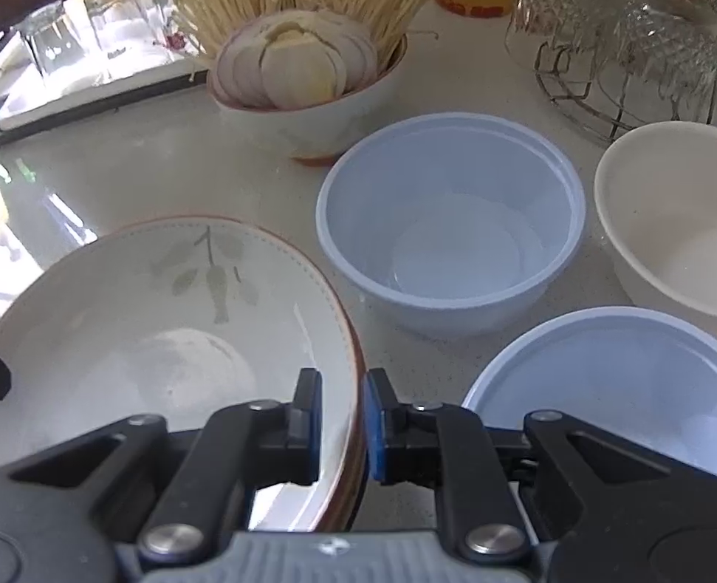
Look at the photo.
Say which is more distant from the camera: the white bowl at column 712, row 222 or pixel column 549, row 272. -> white bowl at column 712, row 222
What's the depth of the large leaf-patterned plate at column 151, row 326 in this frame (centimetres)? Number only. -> 21.4
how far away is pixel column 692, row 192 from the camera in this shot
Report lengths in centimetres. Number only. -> 25.0
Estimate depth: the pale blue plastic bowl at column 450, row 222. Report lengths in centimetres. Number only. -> 28.0
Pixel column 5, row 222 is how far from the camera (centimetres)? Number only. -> 35.9
